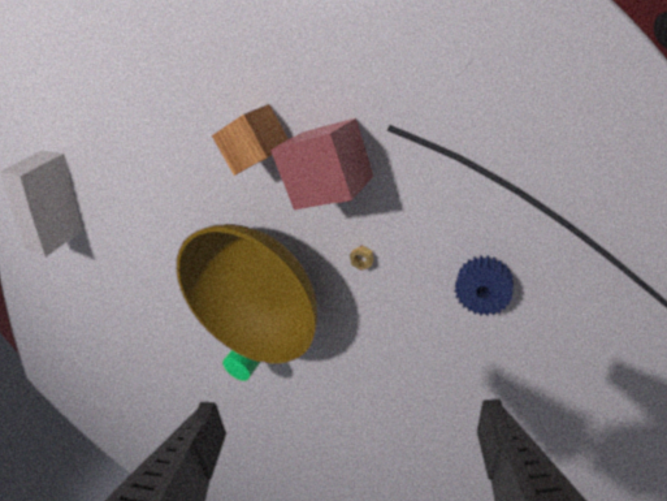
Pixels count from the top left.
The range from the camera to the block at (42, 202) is 32.0 cm.
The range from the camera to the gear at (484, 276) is 21.6 cm.
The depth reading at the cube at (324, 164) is 19.8 cm.
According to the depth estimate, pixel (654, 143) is 15.5 cm from the camera.
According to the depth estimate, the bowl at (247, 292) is 31.1 cm from the camera.
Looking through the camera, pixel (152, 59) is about 24.4 cm away.
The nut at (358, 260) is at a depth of 25.8 cm.
